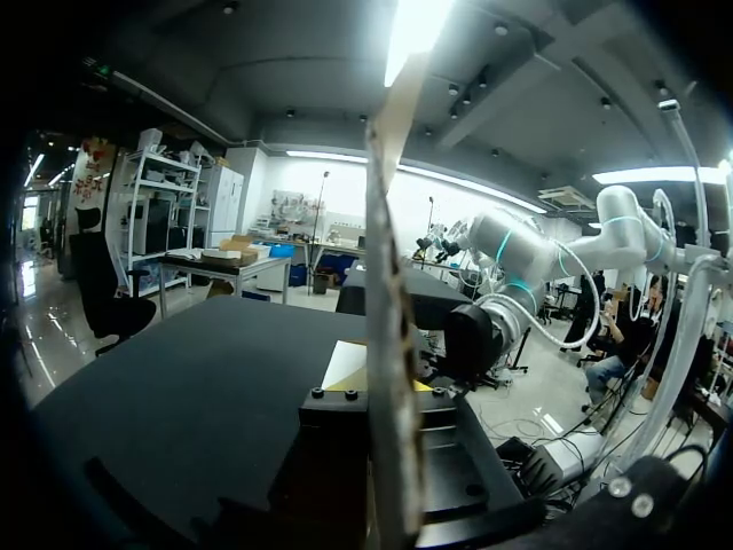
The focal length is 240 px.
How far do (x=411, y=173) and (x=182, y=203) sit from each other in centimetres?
419.9

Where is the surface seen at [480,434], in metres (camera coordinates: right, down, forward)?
(0.157, 0.230, 0.289)

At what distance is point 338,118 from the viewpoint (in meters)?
3.81

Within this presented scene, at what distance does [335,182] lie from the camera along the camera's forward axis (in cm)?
452.1

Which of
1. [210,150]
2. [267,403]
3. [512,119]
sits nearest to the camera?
[267,403]

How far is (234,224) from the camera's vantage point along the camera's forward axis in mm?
3715

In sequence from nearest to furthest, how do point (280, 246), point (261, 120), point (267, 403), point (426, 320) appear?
point (267, 403), point (426, 320), point (280, 246), point (261, 120)

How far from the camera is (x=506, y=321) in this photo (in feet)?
1.15

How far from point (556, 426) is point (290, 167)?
563.9cm

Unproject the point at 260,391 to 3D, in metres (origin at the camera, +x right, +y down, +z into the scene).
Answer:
(-0.185, 0.171, 0.323)

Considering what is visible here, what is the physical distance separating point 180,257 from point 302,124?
390.6 cm

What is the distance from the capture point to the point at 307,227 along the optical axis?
4.54m

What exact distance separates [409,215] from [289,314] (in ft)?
14.15

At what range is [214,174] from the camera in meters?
2.81

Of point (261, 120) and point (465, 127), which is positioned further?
point (261, 120)

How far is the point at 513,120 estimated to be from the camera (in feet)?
8.73

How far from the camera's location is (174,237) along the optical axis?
230.9cm

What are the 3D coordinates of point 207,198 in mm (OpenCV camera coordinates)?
(-2594, -1297, 2858)

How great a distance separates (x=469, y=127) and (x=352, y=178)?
2.54 meters

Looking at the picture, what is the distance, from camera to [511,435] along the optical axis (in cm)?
111.7

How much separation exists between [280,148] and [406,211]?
288.2cm

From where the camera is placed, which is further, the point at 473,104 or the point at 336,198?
the point at 336,198

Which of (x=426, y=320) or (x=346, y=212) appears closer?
(x=426, y=320)
